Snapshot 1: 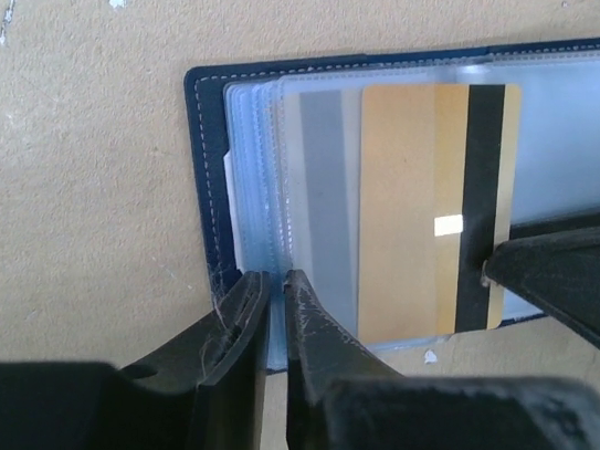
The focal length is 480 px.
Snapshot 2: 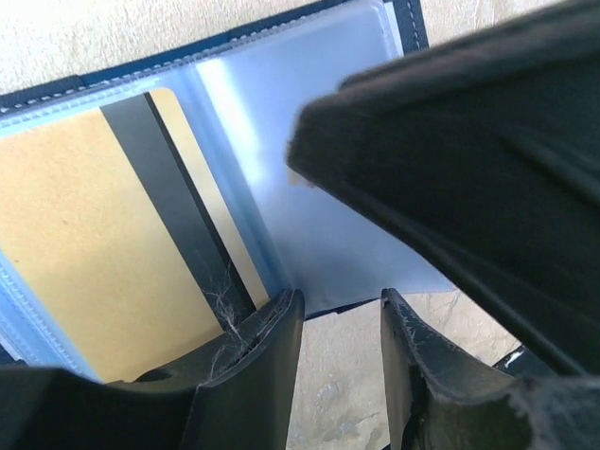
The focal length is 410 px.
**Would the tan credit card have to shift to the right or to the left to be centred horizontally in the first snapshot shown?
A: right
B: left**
B

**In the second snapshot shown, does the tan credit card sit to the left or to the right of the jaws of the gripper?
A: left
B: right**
A

